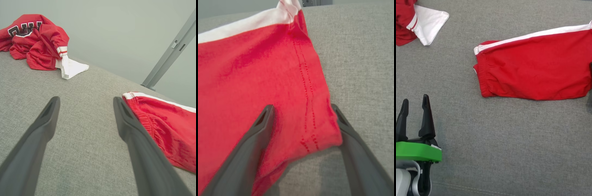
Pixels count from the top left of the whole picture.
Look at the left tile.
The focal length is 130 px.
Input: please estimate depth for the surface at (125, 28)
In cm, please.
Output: Roughly 62.5 cm from the viewpoint.
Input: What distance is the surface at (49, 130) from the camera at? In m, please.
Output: Estimated at 0.079 m.
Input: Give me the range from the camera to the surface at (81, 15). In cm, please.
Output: 60.8 cm.
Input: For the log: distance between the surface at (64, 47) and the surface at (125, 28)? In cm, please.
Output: I'd say 46.1 cm.
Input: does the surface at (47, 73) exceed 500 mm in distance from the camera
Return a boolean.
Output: false
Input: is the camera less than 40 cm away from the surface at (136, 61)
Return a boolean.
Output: false
